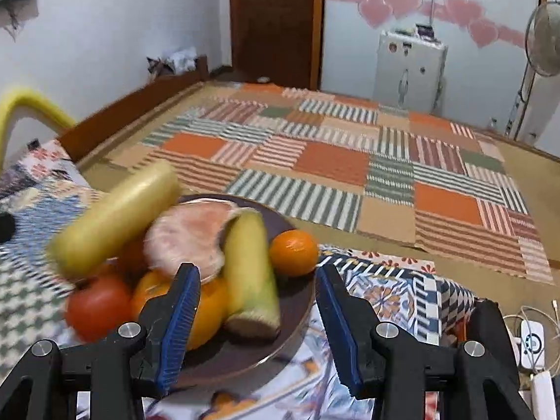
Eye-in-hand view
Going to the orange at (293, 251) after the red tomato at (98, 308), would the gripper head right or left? right
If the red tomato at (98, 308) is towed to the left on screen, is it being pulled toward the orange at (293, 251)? no
